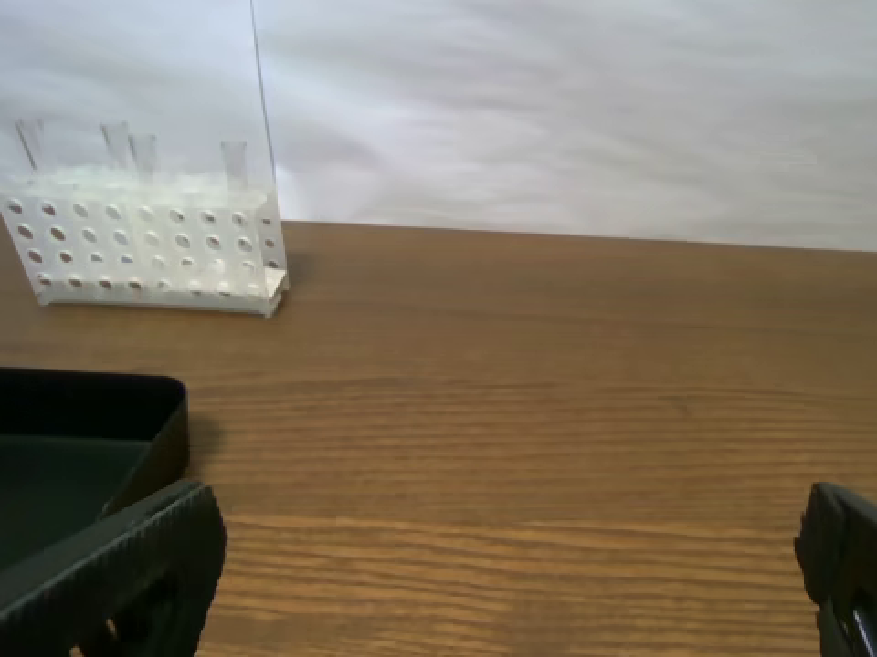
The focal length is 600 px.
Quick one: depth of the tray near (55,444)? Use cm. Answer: 33.0
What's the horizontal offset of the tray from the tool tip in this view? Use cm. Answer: left by 26.6
